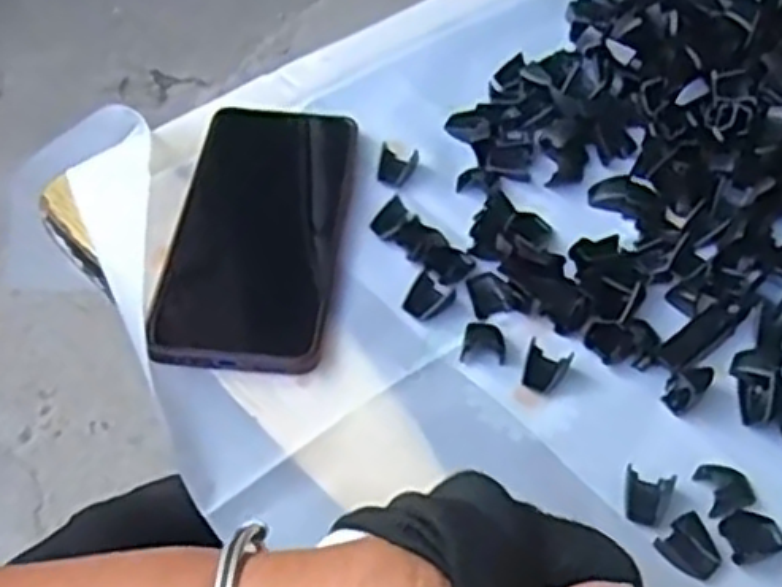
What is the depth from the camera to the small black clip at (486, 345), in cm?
43.7
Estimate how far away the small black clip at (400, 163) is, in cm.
51.2
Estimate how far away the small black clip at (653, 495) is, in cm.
39.2
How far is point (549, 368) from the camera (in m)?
0.43
